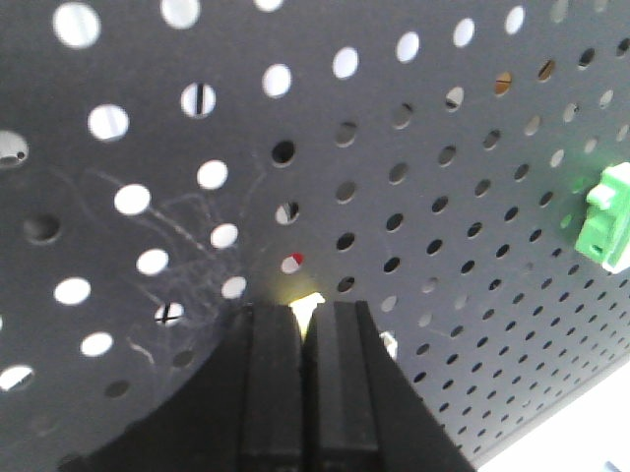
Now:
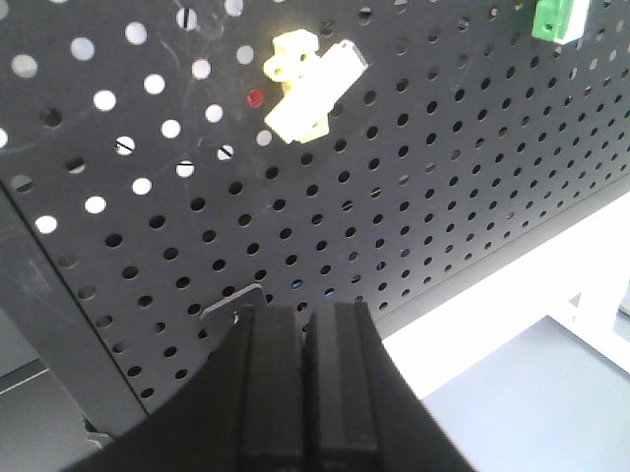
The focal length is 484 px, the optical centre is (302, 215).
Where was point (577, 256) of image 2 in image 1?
[589, 430]
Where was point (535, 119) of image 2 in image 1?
[566, 318]
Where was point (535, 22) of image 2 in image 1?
[580, 237]
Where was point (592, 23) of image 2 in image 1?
out of view
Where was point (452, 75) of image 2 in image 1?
[484, 299]
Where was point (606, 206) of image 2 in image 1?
[621, 369]
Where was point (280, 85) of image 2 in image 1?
hidden
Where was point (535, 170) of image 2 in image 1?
[559, 360]
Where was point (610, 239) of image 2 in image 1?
[624, 409]
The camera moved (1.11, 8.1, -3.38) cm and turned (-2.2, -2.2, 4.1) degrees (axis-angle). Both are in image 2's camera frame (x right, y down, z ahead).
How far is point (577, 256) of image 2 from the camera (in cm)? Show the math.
Match in image 1: (589, 430)
Lens distortion: small
Without the rotation = (589, 430) rotated by (2.2, 2.2, -4.1) degrees = (624, 391)
Shift in y = 391 − 256 = 135 px
Pixels from centre = 391 − 215 = 176 px
Depth = (focal length × move down − pixels from centre × move ahead) ÷ shift = (484 × 8.1 − 176 × (-3.38)) ÷ 135 = (3920.4 − (-594.88)) ÷ 135 = 4515.28 ÷ 135 = 33.4 cm
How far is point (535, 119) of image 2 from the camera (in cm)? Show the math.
Match in image 1: (566, 318)
Lens distortion: small
Without the rotation = (566, 318) rotated by (2.2, 2.2, -4.1) degrees = (595, 281)
Shift in y = 281 − 119 = 162 px
Pixels from centre = 281 − 215 = 66 px
Depth = (focal length × move down − pixels from centre × move ahead) ÷ shift = (484 × 8.1 − 66 × (-3.38)) ÷ 162 = (3920.4 − (-223.08)) ÷ 162 = 4143.48 ÷ 162 = 25.6 cm
